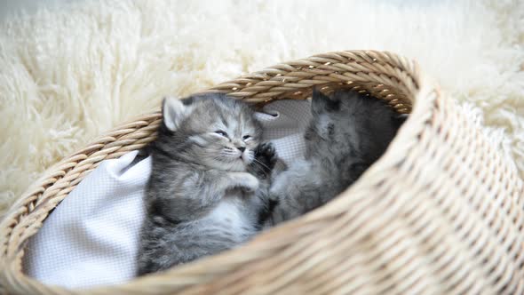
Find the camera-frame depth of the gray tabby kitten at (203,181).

Around 50.3 cm.

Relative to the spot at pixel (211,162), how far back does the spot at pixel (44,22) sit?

Around 14.3 cm.

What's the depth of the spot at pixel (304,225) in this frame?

Around 37.7 cm.

